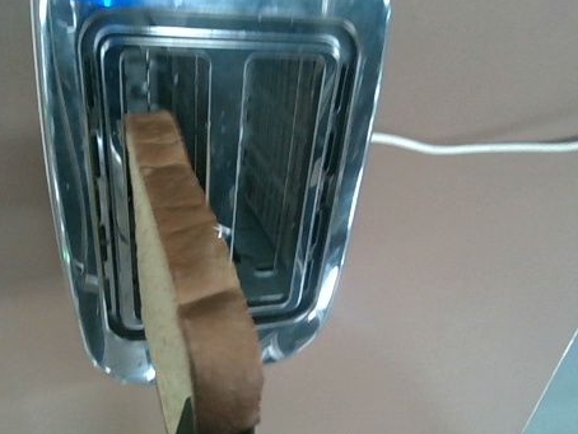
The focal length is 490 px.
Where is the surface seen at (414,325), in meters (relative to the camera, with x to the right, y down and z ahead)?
(0.156, 0.136, 0.621)

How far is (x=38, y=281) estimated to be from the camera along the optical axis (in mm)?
424

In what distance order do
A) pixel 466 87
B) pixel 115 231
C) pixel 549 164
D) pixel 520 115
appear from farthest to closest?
pixel 549 164 → pixel 520 115 → pixel 466 87 → pixel 115 231

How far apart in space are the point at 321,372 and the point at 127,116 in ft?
1.58

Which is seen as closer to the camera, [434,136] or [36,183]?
[36,183]

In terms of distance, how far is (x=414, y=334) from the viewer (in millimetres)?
629

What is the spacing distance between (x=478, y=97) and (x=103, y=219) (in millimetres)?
392

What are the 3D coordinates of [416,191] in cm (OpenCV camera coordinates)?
(13.1, -2.5, 52.0)

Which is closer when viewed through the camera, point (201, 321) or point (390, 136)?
point (201, 321)

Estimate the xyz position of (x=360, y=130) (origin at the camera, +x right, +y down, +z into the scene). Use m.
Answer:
(0.035, -0.042, 0.250)

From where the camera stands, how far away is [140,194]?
0.603ft

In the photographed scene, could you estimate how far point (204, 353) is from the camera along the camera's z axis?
124mm

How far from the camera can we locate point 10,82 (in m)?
0.35

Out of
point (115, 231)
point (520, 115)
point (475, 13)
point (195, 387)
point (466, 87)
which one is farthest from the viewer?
point (520, 115)

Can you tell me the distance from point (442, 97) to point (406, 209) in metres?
0.12

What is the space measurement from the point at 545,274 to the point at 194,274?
0.63m

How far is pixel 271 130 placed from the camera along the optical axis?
28.8cm

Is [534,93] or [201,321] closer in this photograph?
[201,321]

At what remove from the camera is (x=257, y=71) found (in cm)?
22.5

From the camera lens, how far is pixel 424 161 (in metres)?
0.51

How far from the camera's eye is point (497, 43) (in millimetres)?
470

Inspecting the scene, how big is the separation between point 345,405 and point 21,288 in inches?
17.26

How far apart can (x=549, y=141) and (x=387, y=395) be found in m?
0.38
